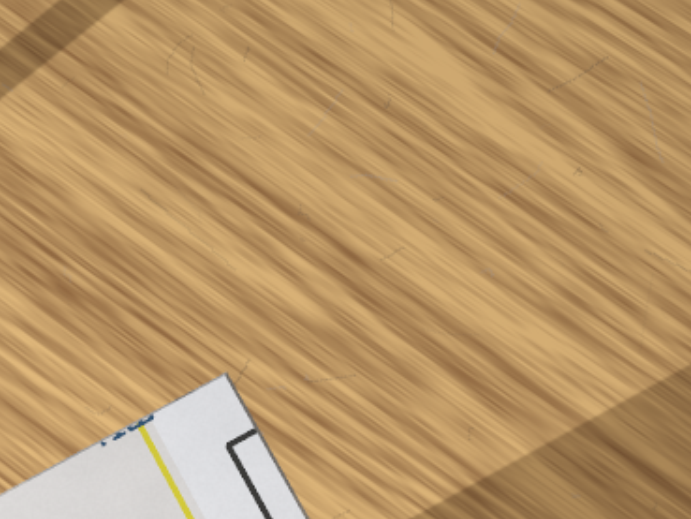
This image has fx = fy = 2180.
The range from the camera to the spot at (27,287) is 68 centimetres.
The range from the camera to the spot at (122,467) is 47 centimetres.
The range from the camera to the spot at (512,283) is 67 centimetres.
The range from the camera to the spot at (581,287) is 66 centimetres.
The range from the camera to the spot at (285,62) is 70 centimetres.
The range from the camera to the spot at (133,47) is 71 centimetres.
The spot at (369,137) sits 69 centimetres from the camera.
